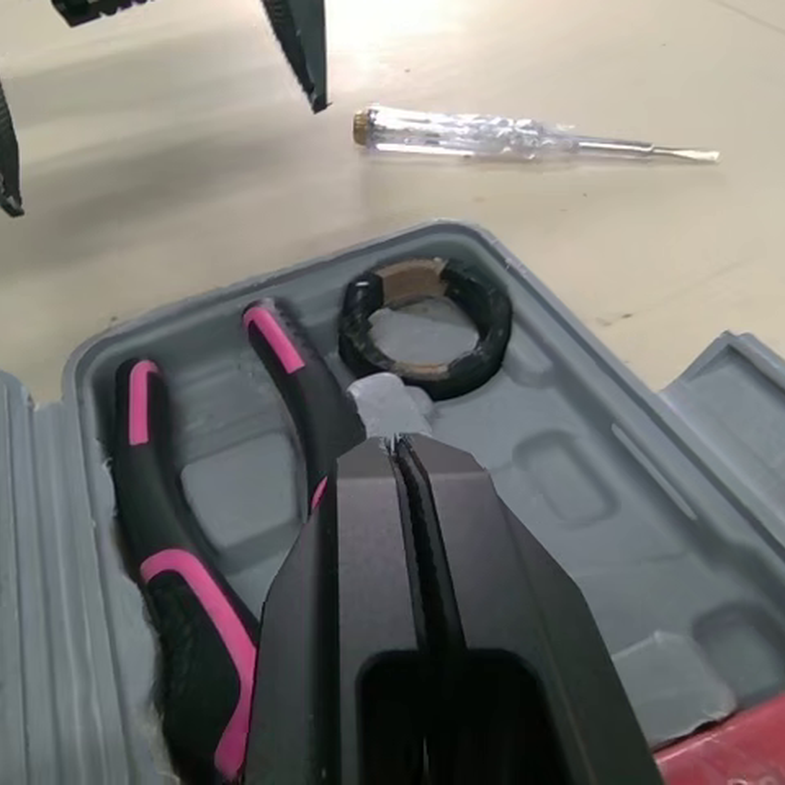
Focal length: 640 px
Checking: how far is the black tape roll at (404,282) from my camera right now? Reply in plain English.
Looking through the camera, the black tape roll at (404,282) is about 170 mm away.
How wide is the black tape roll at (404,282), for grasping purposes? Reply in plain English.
Edge to edge, the black tape roll at (404,282) spans 43 mm.
